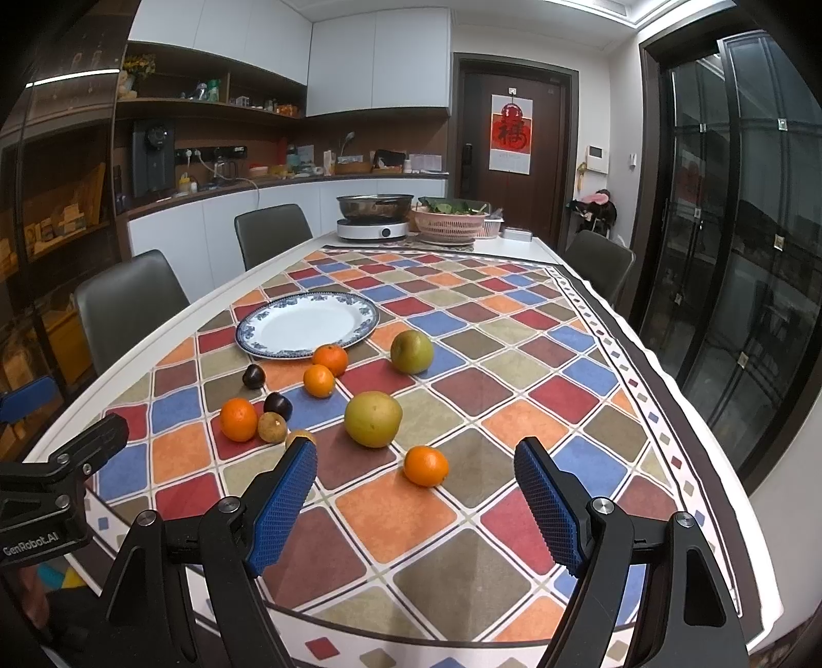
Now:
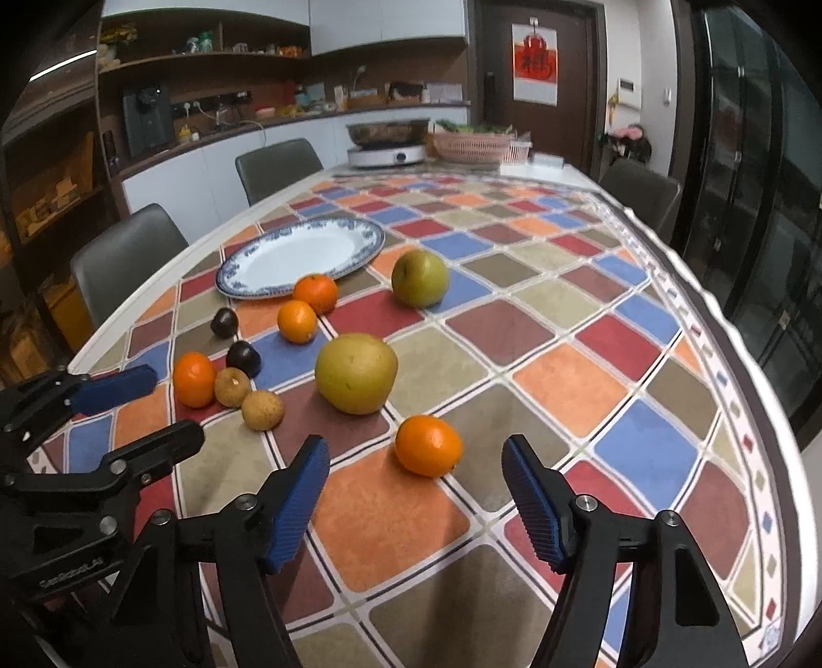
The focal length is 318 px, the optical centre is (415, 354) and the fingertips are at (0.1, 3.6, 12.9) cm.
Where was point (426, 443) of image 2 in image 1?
[425, 463]
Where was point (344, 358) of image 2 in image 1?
[368, 407]
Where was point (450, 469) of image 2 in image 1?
[441, 481]
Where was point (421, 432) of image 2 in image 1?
[422, 456]
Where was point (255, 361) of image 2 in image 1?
[288, 408]
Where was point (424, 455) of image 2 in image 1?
[424, 471]
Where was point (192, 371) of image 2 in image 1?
[241, 413]
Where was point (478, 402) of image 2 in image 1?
[457, 440]
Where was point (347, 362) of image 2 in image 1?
[370, 410]
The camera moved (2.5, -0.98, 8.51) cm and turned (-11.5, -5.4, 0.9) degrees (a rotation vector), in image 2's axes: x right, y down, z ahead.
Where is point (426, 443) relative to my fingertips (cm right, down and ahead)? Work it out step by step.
In image 1: (425, 463)
Lens distortion: small
Without the rotation = (425, 463) rotated by (11.5, 5.4, -0.9) degrees = (455, 396)
Parallax in y = 396 − 443 = -47 px
Pixels from centre = 396 − 354 = 42 px
Depth = (focal length × move down − pixels from centre × move ahead) / parallax = (318 × (-0.98) − 42 × 8.51) / (-47) = (-311.64 − 357.42) / (-47) = -669.06 / (-47) = 14.2 cm
Right of the camera = (x − centre x) × depth / focal length = (426 − 415) × 14.2 / 318 = 0.5 cm
Down from the camera = (y − centre y) × depth / focal length = (443 − 354) × 14.2 / 318 = 4.0 cm
From the fingertips = (right, down, depth) − fingertips = (0.5, 4.0, 14.2) − (0.1, 3.6, 12.9) = (0.4, 0.4, 1.3) cm
Between the fingers? maybe
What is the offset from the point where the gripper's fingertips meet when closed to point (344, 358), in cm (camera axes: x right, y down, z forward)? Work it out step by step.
In image 1: (368, 407)
Lens distortion: small
Without the rotation = (368, 407) rotated by (11.5, 5.4, -0.9) degrees = (399, 343)
Parallax in x = 399 − 344 = 55 px
Pixels from centre = 399 − 415 = -16 px
Depth = (focal length × move right − pixels from centre × move ahead) / parallax = (318 × 2.5 − (-16) × 8.51) / 55 = (795 − (-136.16)) / 55 = 931.16 / 55 = 16.9 cm
Right of the camera = (x − centre x) × depth / focal length = (344 − 415) × 16.9 / 318 = -3.8 cm
Down from the camera = (y − centre y) × depth / focal length = (358 − 354) × 16.9 / 318 = 0.2 cm
From the fingertips = (right, down, depth) − fingertips = (-3.8, 0.2, 16.9) − (0.1, 3.6, 12.9) = (-3.9, -3.4, 4.0) cm
Between the fingers? no
